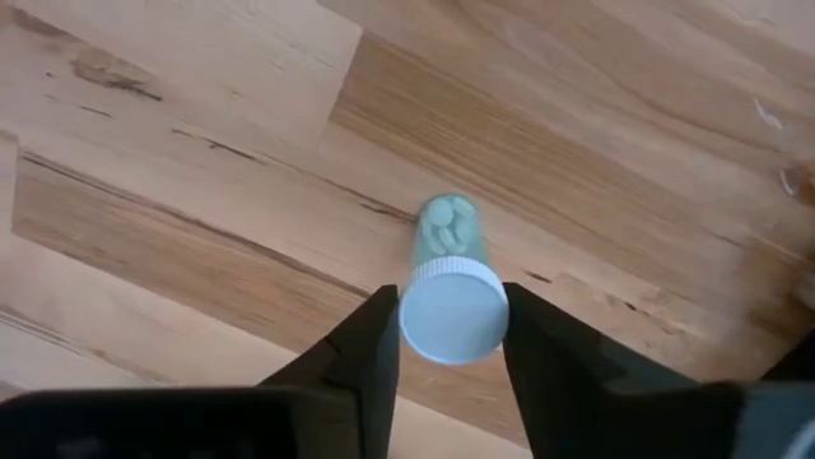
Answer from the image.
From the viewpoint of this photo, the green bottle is 94 mm away.
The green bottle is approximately 21 mm in width.
